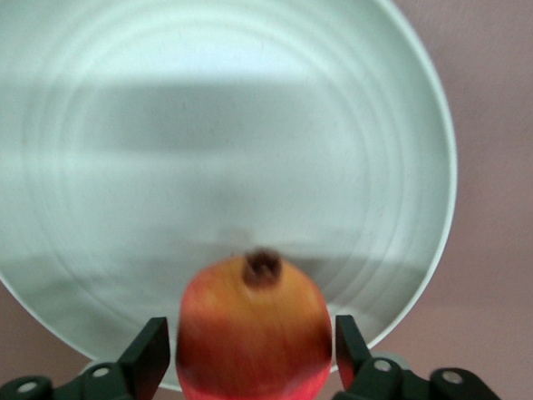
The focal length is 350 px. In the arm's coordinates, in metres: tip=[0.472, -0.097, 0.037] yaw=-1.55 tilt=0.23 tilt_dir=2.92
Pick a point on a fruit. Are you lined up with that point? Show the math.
Fruit: at (254, 333)
Where the gripper would land: (252, 346)
Offset right in the image ≈ 0.003 m
Offset up in the image ≈ 0.024 m
Image right, in the arm's axes = (cos(yaw), sin(yaw)) = (cos(-1.55), sin(-1.55)) = (0.021, -1.000)
Image up, in the arm's axes = (-sin(yaw), cos(yaw)) = (1.000, 0.021)
Move = offset right · image right + offset up · image up = 0.003 · (0.021, -1.000) + 0.024 · (1.000, 0.021) = (0.024, -0.002) m
Goal = tip + move = (0.472, -0.097) + (0.024, -0.002) = (0.496, -0.099) m
Length of the move = √(0.024² + (-0.002)²) = 0.024 m
Lined up (within 0.02 m)? 0.024 ≥ 0.02, so no
